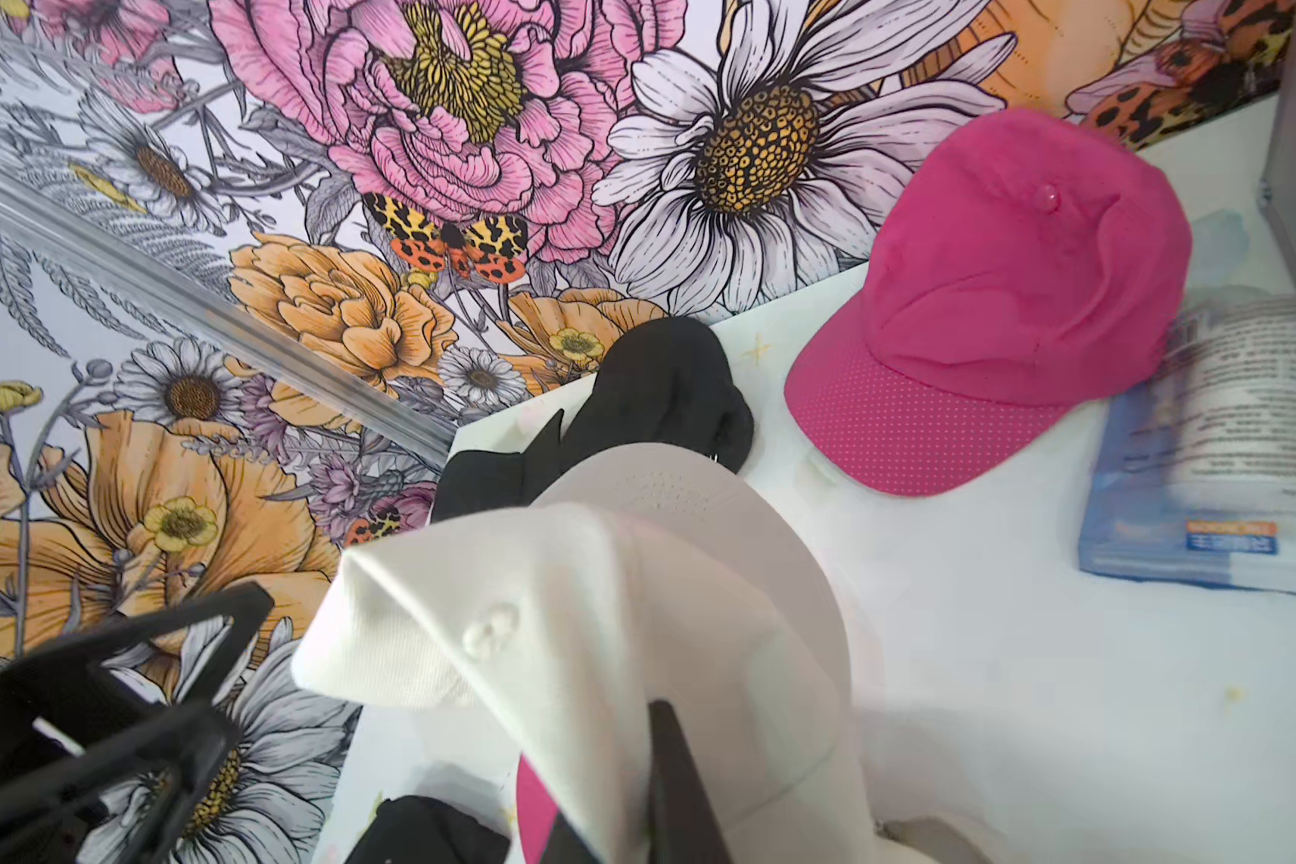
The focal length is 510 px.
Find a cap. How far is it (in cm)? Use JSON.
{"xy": [1009, 313], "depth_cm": 27.8}
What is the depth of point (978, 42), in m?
0.308
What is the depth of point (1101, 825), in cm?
21.7
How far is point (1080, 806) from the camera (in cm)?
22.3
